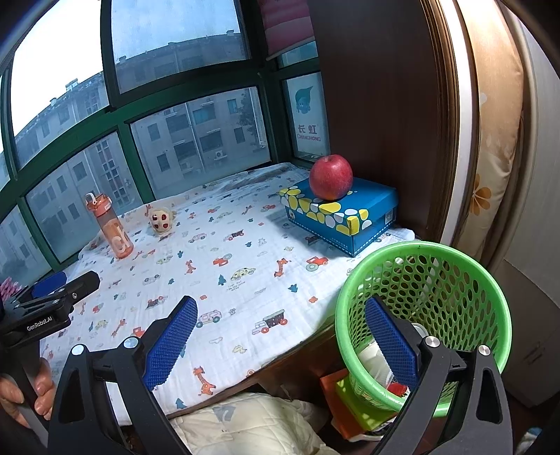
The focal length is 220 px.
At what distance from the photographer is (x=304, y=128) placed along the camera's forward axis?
1092mm

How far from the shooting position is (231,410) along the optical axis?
10.97 inches

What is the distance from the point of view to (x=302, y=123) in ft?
3.547

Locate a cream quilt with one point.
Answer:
[252,423]

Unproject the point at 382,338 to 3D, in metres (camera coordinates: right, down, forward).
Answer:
(0.049, 0.048, 0.087)

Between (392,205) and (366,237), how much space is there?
0.089 meters

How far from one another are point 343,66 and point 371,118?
0.137 metres

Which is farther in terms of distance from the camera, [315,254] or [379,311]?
[315,254]

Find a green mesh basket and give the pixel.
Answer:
[451,265]

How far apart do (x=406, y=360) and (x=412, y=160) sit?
1.268 ft

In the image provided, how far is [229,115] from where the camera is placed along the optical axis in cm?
78.1

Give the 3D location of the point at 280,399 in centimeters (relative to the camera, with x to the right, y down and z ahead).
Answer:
(0.1, 32.8, 35.1)

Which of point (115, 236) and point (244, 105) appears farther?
point (244, 105)

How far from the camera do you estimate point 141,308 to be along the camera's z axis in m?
0.375

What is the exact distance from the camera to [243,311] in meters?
0.335

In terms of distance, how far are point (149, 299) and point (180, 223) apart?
12.86 inches

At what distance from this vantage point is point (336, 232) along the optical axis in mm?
392

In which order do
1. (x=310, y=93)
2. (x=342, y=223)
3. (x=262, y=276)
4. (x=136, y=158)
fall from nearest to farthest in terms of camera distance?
(x=342, y=223), (x=262, y=276), (x=136, y=158), (x=310, y=93)

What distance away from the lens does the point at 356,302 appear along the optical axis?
0.290 metres
